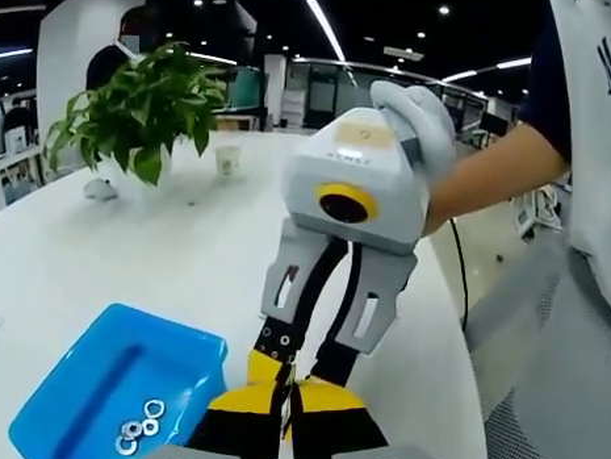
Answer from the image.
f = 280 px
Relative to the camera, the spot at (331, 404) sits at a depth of 8.3 cm.
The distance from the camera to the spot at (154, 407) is 16.6 cm.
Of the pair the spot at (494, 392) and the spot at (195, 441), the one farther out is the spot at (494, 392).
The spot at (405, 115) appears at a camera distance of 12.1 cm.
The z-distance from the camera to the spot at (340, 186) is 11.4 cm.
